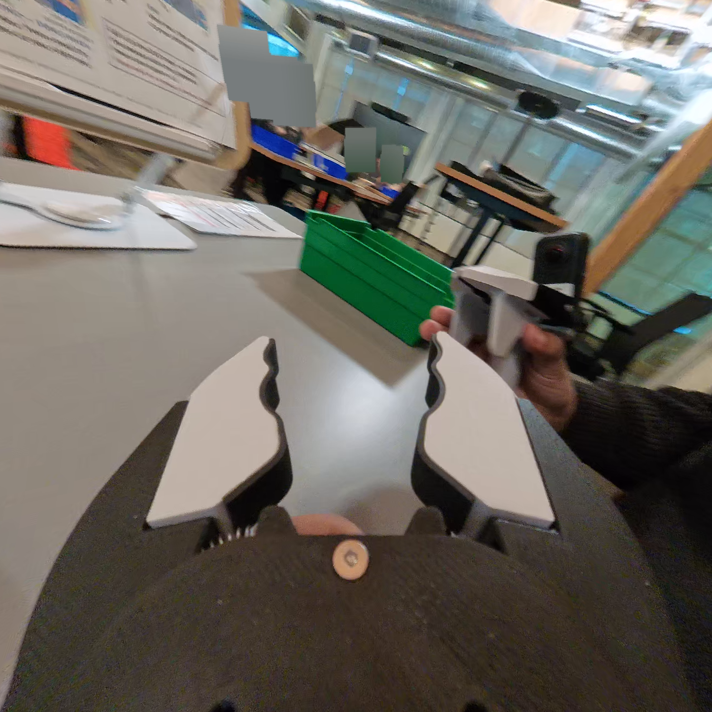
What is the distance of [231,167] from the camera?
409mm

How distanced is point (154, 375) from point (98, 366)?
36mm

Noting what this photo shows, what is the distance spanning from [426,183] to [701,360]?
352.3 cm

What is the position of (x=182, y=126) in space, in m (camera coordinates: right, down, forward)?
(-0.199, -0.263, 0.342)

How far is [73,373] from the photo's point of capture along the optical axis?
8.33 inches

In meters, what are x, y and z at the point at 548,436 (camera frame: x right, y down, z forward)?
(0.050, 0.021, 0.077)

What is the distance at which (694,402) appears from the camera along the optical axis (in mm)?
299

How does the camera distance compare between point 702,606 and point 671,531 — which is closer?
point 702,606

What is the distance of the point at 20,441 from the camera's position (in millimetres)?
167

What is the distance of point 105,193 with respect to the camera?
0.48 metres

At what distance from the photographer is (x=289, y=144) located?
7.356ft

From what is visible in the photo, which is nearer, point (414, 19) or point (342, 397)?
point (342, 397)

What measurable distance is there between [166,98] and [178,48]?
0.190 feet

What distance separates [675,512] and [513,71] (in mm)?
5919

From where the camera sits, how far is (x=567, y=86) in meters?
3.83

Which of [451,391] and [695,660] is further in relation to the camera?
[695,660]

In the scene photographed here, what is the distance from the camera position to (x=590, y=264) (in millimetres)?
2391

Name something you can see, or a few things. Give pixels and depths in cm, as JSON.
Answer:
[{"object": "grey table", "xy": [96, 327], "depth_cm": 25.4}, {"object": "sleeve", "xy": [636, 431], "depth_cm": 30.6}, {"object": "green bin", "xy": [370, 266], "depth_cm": 46.9}]
